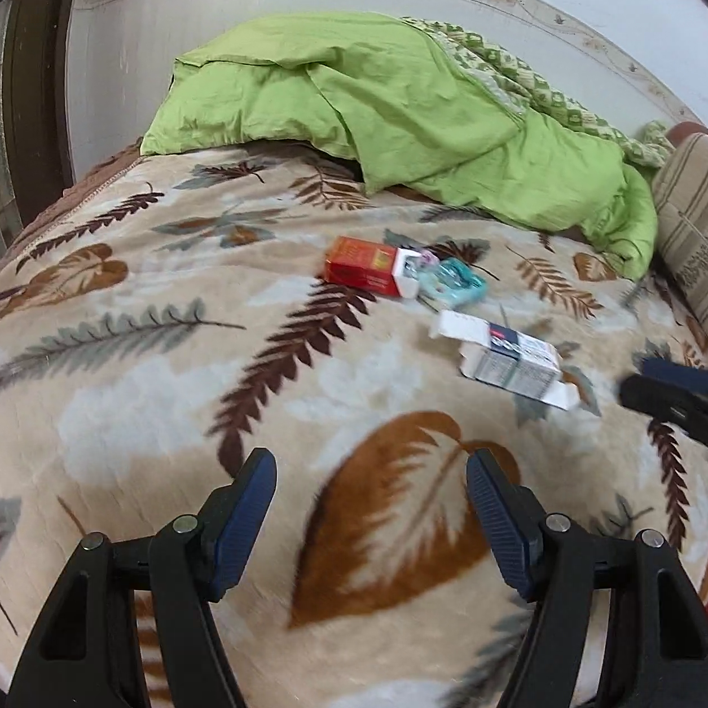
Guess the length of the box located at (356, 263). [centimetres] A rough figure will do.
8 centimeters
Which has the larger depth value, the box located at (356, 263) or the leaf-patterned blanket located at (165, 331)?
the box
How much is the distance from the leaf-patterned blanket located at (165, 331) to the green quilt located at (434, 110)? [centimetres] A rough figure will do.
51 centimeters
